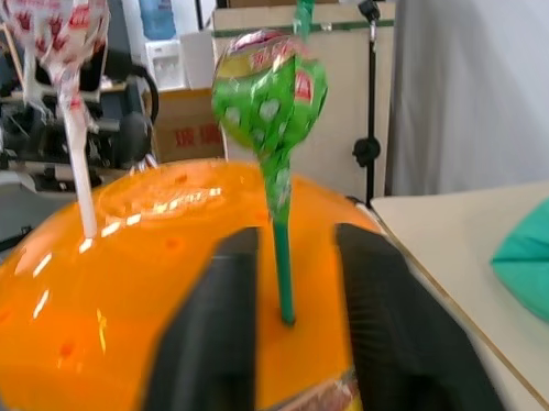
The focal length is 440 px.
**Question:** Could you estimate how far the green stick is from the camera in cm? If something is missing from the image, reply "can't see it".
**Answer:** 10.9

**Question:** How far from the camera would you say point (474, 143) is in cm?
**Answer:** 100.5

**Question:** Determine the distance from point (270, 159) to point (55, 392). Measure in cm.
**Answer:** 9.2

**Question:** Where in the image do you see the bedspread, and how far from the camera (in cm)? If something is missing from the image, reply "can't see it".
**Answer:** can't see it

